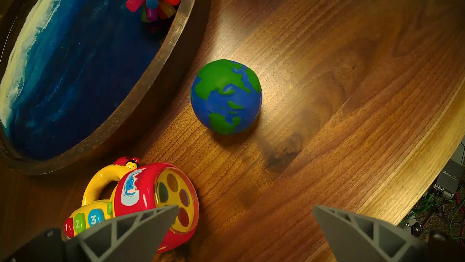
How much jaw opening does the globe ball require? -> 60 millimetres
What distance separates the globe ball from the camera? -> 155 millimetres
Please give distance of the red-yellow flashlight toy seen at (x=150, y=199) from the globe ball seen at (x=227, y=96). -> 96 millimetres
